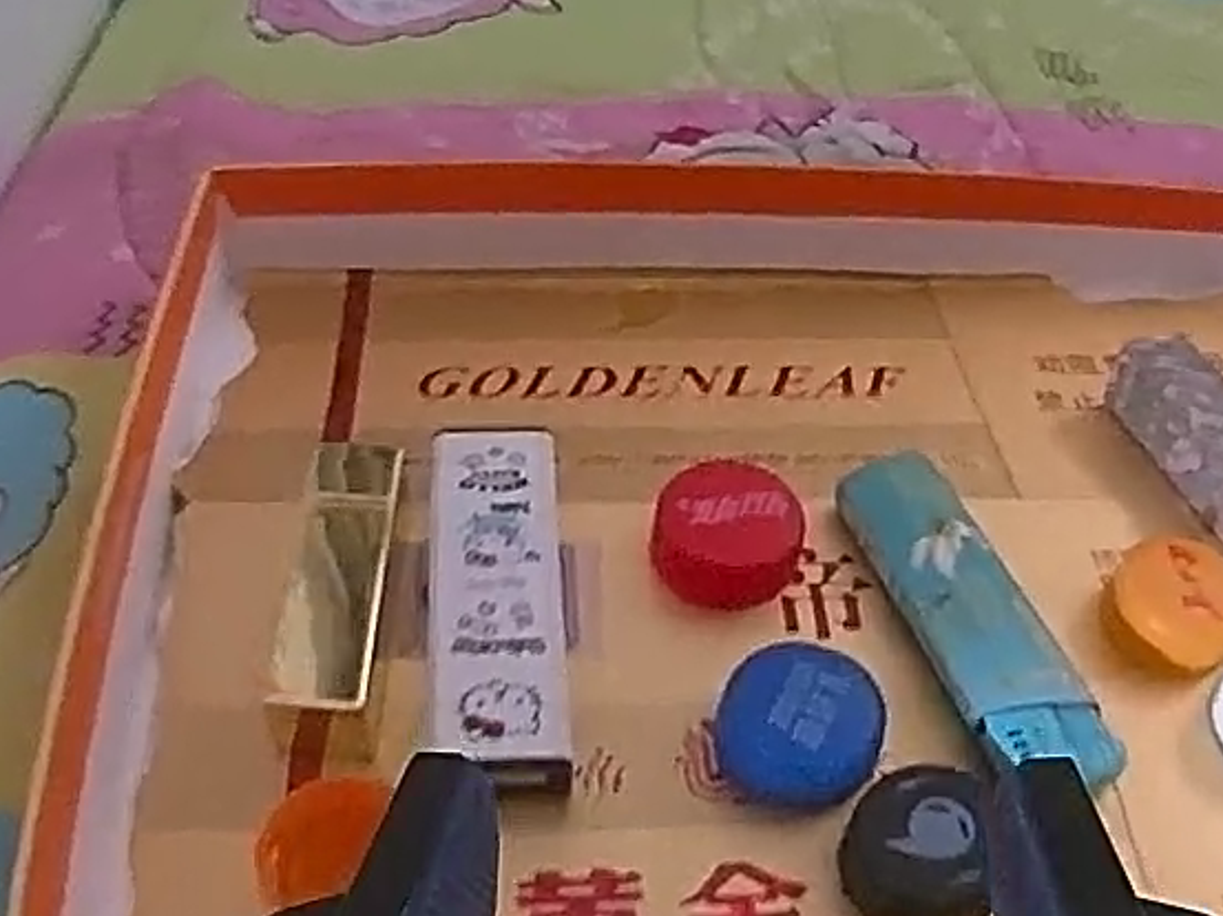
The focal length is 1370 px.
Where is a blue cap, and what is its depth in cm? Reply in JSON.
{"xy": [801, 724], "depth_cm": 23.4}
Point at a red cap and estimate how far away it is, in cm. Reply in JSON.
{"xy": [728, 534], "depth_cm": 26.5}
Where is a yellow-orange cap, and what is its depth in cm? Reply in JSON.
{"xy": [1177, 602], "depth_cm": 26.6}
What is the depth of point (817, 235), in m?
0.350
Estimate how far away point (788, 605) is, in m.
0.269
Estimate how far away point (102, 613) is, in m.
0.221
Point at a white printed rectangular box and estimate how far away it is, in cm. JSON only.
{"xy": [496, 613], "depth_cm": 24.5}
